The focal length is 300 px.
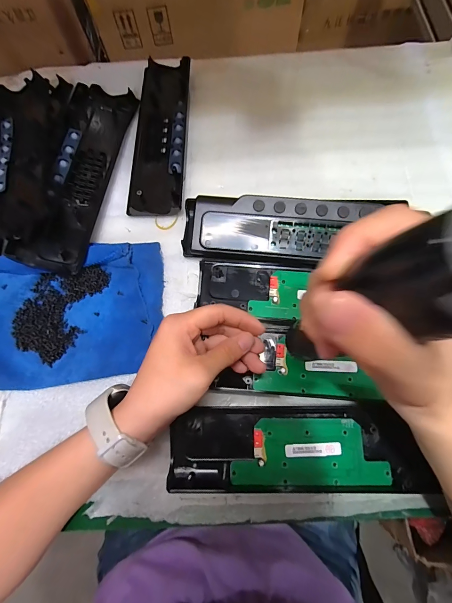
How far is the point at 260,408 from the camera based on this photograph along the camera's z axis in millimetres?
286

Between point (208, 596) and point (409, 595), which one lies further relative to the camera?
point (409, 595)

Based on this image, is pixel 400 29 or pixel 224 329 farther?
pixel 400 29

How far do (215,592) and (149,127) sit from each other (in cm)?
53.8

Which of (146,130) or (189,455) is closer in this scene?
(189,455)

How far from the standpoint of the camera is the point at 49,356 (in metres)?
0.305

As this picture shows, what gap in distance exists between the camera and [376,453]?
27.1cm

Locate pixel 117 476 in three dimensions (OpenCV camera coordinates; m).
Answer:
(-0.101, 0.162, 0.276)

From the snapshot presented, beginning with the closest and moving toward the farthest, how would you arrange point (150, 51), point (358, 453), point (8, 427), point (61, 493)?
point (61, 493) → point (358, 453) → point (8, 427) → point (150, 51)

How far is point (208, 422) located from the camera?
0.921ft

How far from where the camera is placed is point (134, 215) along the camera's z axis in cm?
35.1

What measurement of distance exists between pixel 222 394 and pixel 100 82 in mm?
456

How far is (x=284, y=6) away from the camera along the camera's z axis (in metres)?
0.782

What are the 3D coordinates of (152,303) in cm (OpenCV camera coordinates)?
(-7.9, 0.2, 32.1)

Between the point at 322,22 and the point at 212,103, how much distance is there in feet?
2.399

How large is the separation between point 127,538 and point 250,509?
243 millimetres

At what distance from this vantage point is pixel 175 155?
1.248ft

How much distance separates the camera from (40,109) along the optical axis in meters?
0.364

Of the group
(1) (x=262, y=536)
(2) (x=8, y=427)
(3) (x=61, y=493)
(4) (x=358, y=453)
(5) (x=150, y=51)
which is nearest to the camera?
(3) (x=61, y=493)

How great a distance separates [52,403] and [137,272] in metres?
0.157

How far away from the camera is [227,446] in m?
0.275

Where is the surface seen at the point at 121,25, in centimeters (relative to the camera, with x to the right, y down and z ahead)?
(-26.7, -70.7, 76.3)

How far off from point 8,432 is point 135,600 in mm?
231
